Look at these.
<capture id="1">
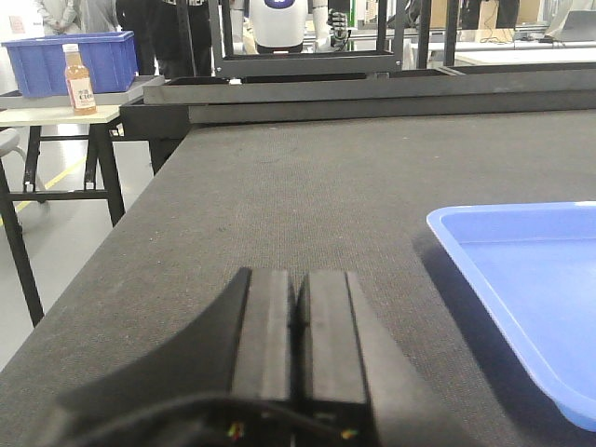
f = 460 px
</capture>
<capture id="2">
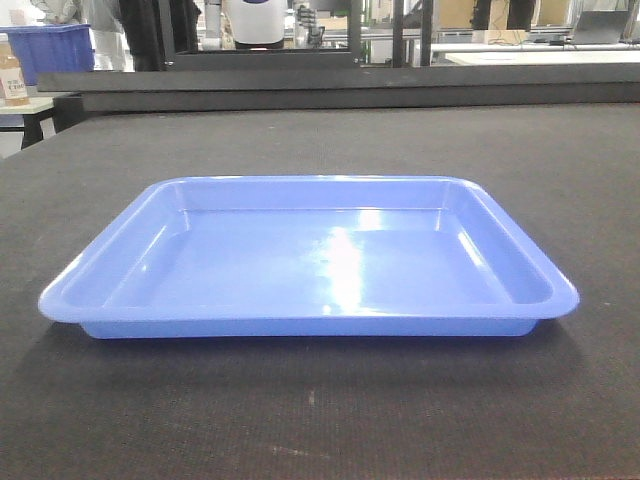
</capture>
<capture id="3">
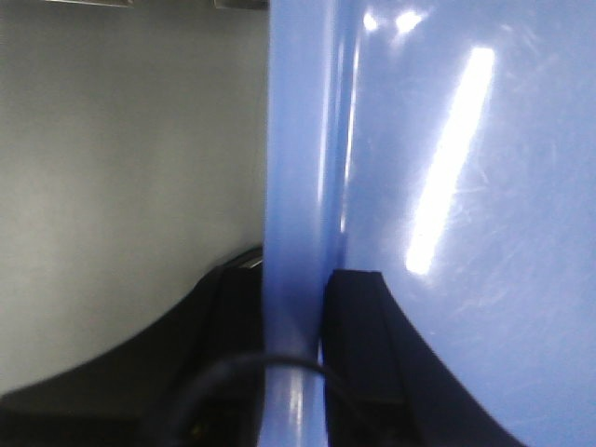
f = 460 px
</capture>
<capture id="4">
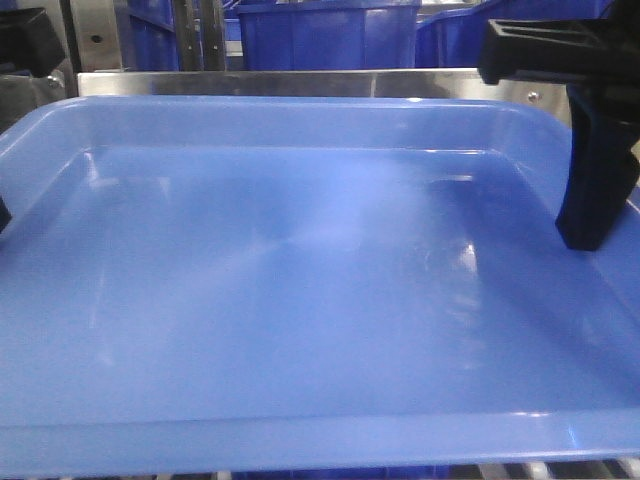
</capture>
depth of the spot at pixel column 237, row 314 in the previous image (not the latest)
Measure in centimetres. 9.0 cm
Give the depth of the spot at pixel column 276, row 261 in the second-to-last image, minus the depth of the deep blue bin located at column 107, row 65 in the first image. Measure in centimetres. -124.1 cm
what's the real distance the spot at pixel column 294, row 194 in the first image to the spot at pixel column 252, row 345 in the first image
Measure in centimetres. 52.5 cm
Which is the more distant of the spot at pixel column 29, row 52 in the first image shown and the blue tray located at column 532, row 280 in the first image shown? the spot at pixel column 29, row 52 in the first image shown
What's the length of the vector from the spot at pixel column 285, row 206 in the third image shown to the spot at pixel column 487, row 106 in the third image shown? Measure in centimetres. 8.0 cm
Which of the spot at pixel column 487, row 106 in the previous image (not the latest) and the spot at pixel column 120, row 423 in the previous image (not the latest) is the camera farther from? the spot at pixel column 487, row 106 in the previous image (not the latest)
